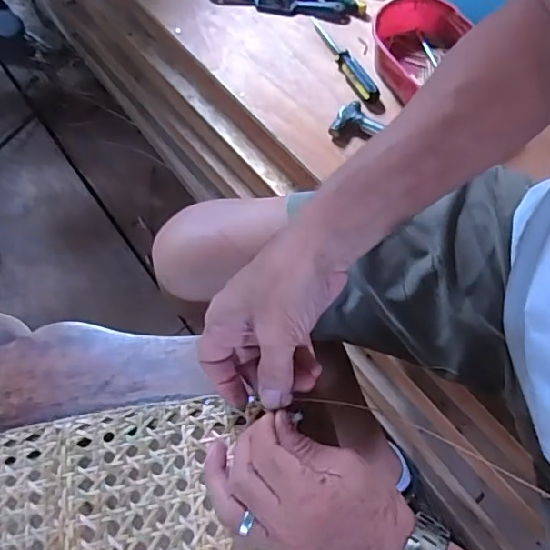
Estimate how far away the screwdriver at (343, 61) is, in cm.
68.8
